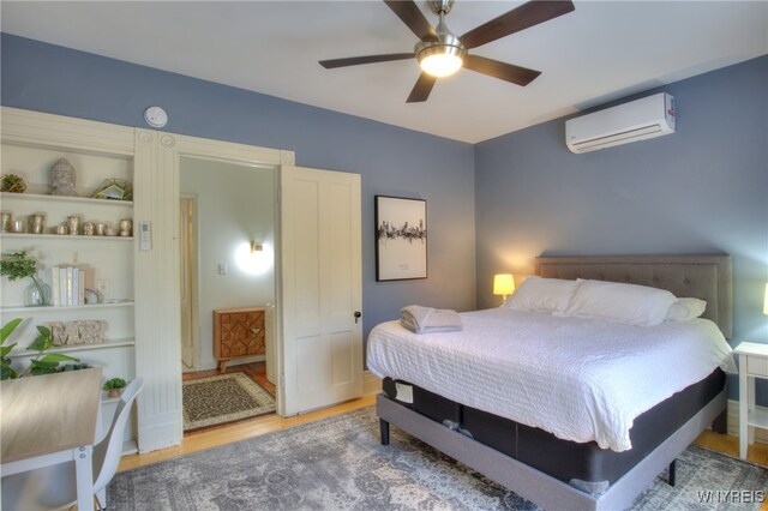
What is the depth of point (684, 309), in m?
2.84
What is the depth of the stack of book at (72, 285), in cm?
250.6
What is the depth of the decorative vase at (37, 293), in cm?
248.0
